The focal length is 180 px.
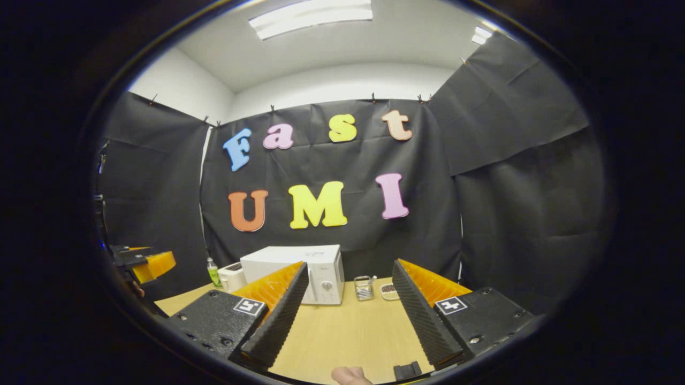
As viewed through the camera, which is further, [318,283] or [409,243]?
[409,243]

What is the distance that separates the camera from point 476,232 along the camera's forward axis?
0.691m

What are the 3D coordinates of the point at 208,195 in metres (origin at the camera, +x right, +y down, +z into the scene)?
(-1.009, -0.009, 0.970)

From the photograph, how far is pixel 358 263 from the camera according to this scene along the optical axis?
85.7 centimetres

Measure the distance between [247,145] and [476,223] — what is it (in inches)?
60.48

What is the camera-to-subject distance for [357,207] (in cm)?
89.7

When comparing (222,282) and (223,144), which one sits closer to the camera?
(222,282)

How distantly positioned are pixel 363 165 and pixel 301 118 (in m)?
0.564

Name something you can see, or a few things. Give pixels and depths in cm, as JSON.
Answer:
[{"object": "microwave oven", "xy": [325, 275], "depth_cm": 53.4}]

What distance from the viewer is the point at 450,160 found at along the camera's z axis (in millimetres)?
853

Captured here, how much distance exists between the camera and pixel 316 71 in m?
1.177

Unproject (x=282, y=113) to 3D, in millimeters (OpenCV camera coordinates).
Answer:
(-438, -668, 1012)

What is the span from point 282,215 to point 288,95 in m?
1.133

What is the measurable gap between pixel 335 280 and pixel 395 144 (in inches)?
33.47

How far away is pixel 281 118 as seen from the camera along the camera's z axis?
1.010 metres

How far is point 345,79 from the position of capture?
114.1 centimetres

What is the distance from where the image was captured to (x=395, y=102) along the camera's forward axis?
955 mm
